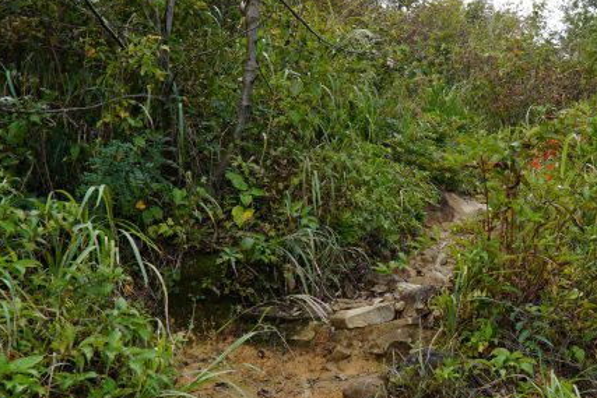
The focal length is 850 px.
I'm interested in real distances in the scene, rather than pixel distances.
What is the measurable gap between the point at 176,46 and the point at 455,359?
2365 millimetres

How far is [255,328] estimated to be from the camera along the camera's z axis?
464 cm

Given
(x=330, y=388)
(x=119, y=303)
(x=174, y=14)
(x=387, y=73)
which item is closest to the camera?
(x=119, y=303)

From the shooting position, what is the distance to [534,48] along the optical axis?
877cm

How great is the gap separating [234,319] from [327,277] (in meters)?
0.65

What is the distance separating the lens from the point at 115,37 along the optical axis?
472 cm

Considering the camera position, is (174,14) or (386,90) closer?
(174,14)

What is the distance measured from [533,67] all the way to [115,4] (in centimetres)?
490

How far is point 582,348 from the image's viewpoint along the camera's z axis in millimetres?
3918

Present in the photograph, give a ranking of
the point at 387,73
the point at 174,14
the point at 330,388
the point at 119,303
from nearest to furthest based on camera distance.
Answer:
the point at 119,303 → the point at 330,388 → the point at 174,14 → the point at 387,73

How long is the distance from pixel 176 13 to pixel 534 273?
8.29 feet

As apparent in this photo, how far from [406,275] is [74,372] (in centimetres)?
243

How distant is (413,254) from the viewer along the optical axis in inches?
211

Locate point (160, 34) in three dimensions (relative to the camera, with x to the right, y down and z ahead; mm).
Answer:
(-752, -917, 4908)

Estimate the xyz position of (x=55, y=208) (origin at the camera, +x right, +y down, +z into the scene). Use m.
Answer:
(-0.97, 0.04, 3.64)

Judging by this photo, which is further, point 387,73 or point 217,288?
point 387,73

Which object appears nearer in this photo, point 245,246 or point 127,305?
point 127,305

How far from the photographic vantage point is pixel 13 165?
4.61 metres

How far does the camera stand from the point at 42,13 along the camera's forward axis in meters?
4.76

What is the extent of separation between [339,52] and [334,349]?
7.30 feet

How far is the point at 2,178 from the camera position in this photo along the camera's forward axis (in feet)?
14.4

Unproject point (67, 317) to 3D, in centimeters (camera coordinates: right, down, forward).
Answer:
(-83, 44, 325)

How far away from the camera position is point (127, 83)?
498 cm
